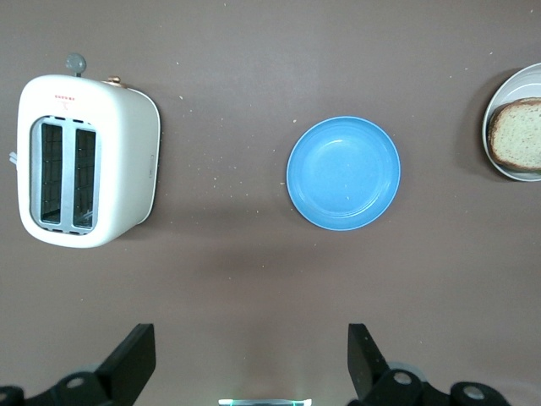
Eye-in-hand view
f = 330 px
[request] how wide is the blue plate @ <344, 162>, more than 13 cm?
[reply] Yes.
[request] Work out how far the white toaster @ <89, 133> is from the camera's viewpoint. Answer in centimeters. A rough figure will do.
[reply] Approx. 44 cm.
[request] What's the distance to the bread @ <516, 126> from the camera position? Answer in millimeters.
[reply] Approx. 533 mm.
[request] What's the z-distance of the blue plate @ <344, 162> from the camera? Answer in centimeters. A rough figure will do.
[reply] Approx. 58 cm.
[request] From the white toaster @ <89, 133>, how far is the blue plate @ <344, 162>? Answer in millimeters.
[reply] Approx. 400 mm.
